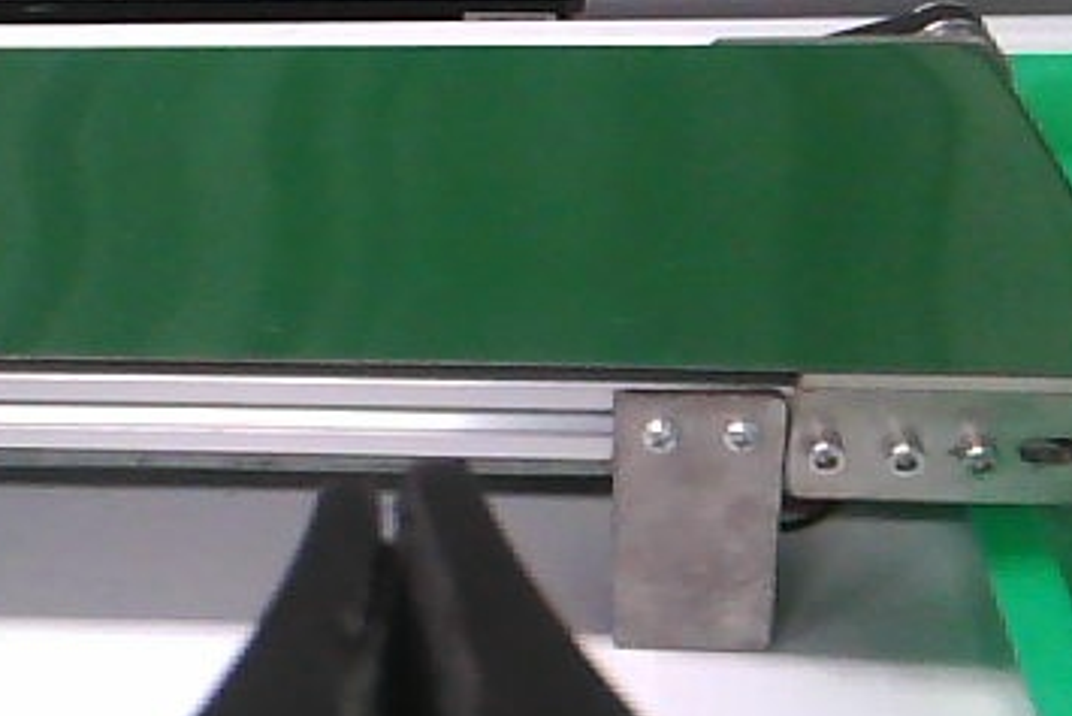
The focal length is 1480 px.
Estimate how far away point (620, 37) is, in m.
0.59
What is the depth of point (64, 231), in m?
0.35
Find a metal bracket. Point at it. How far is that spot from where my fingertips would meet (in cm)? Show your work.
Where the fingertips would meet: pixel (421, 587), depth ≈ 11.7 cm
Metal bracket: pixel (699, 454), depth ≈ 29.7 cm
Ahead = object depth - fingertip depth = 29.7 - 11.7 = 18.0 cm
Right of the fingertips ≈ 6.0 cm
Down from the fingertips ≈ 2.3 cm
Distance = √(ahead² + right² + down²) = √(18.0² + 6.0² + 2.3²) = 19.1 cm
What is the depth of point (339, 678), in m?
0.08
